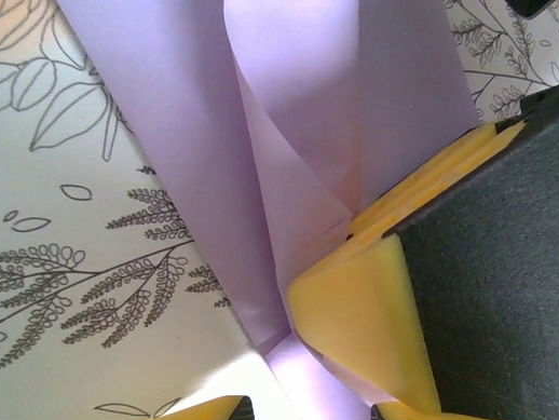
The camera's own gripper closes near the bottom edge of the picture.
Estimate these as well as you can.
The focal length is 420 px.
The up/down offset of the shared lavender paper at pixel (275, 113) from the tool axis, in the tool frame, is 5.9 cm up.
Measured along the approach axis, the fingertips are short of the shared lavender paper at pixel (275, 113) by 3.9 cm.
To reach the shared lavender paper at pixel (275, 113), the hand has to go left.
